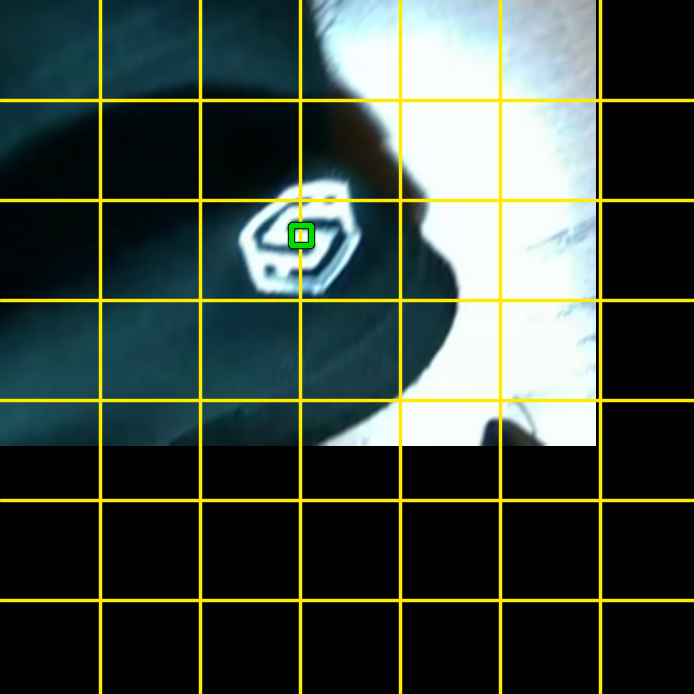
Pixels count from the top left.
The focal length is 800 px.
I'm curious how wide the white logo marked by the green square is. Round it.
2 centimeters
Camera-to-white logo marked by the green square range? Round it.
13 centimeters
